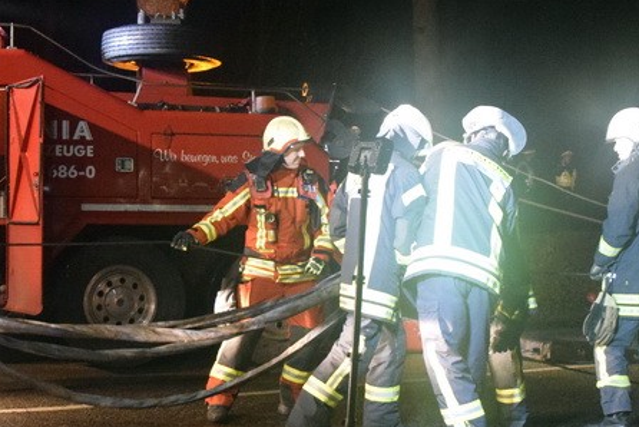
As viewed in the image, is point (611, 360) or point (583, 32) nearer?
point (611, 360)

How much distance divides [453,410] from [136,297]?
5503mm

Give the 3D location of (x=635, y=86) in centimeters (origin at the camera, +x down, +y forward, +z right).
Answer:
(-229, 2503, 571)

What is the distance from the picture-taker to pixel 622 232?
8.07m

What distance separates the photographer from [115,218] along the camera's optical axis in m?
12.1

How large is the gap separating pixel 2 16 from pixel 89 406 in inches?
664

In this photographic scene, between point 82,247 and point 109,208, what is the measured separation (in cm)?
46

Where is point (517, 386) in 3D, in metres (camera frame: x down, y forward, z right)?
(1.02, 8.06, 1.17)

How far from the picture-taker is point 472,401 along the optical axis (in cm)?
699

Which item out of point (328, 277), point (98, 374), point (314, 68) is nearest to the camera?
point (328, 277)

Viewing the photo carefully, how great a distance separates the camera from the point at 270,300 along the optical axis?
827 cm

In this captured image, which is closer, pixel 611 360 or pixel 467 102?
pixel 611 360

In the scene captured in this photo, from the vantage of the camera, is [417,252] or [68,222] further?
[68,222]

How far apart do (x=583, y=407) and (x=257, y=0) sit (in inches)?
532

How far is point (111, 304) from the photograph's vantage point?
11828 millimetres

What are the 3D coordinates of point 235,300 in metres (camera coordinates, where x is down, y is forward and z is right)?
(0.63, 9.76, -0.61)

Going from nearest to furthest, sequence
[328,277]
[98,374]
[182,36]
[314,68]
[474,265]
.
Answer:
1. [474,265]
2. [328,277]
3. [98,374]
4. [182,36]
5. [314,68]

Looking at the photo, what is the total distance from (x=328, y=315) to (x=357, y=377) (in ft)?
7.43

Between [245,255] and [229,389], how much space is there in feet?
3.42

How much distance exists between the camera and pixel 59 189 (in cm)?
1175

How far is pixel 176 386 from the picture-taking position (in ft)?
32.8

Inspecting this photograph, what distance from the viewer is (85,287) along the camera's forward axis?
1174 cm

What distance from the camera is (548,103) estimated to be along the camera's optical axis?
956 inches
